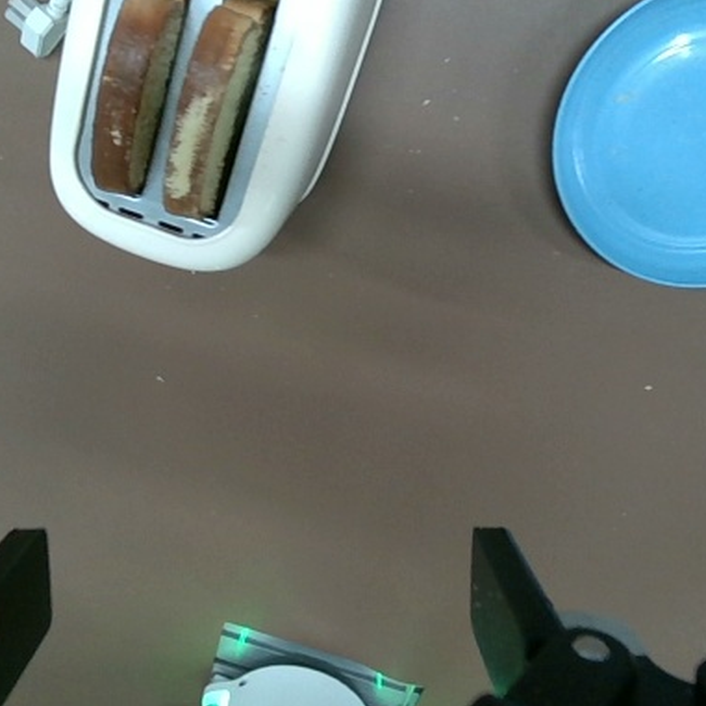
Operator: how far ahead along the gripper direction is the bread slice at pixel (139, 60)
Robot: Still 15.8 cm.
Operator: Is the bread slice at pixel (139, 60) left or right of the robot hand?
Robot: Going by the photo, left.
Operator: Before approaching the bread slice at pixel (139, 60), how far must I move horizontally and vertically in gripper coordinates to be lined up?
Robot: Go 6.3 cm left and 14.0 cm up.
